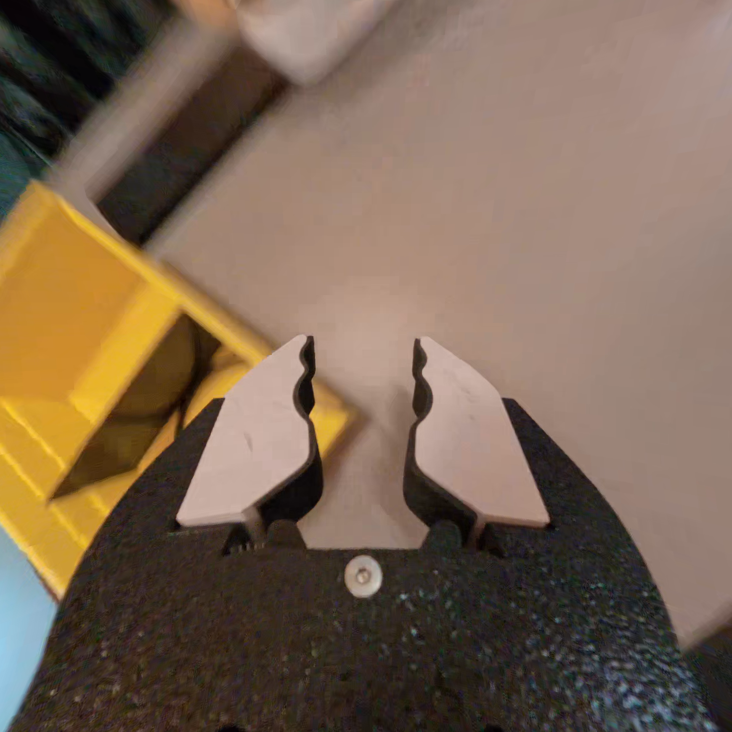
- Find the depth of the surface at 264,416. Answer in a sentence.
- The estimated depth of the surface at 264,416 from the camera is 8 centimeters.
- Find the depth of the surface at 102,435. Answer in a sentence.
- The estimated depth of the surface at 102,435 from the camera is 25 centimeters.
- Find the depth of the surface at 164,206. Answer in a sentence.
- The estimated depth of the surface at 164,206 from the camera is 34 centimeters.
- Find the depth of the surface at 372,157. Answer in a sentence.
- The estimated depth of the surface at 372,157 from the camera is 30 centimeters.
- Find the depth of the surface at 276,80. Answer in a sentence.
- The estimated depth of the surface at 276,80 from the camera is 32 centimeters.
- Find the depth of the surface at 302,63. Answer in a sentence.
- The estimated depth of the surface at 302,63 from the camera is 32 centimeters.
